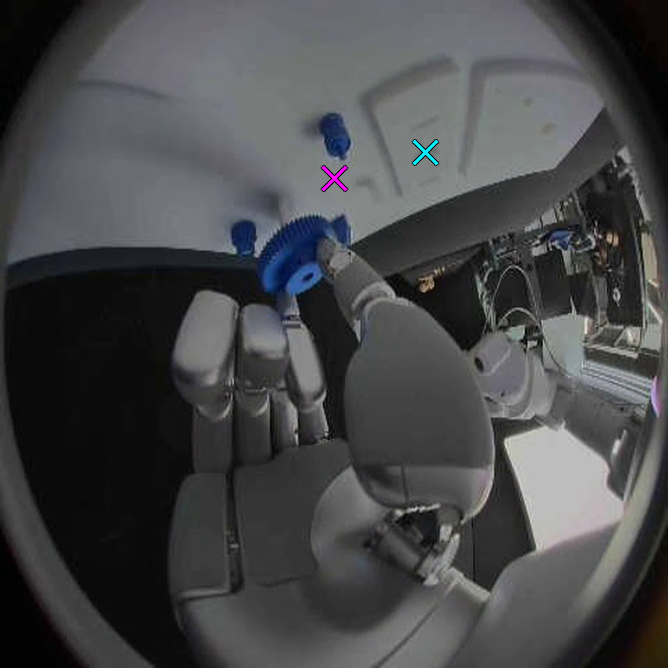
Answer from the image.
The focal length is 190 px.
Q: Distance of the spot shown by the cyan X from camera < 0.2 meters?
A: Yes
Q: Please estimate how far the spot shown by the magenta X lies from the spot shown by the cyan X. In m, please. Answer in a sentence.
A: It's about 0.071 meters.
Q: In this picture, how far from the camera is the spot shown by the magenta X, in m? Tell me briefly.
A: Close to 0.124 meters.
